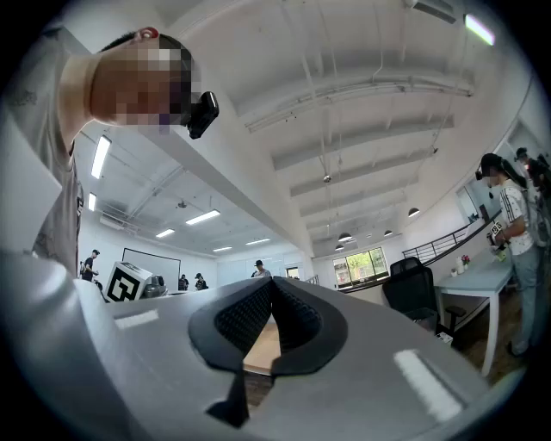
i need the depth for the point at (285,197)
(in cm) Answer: 350.0 cm or so.
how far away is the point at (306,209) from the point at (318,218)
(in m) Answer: The distance is about 0.915 m.
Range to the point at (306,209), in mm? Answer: It's roughly 5385 mm from the lens.
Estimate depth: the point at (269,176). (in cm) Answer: Its depth is about 252.8 cm.
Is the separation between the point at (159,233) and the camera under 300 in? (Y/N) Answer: Y
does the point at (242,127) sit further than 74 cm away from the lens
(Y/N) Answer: Y
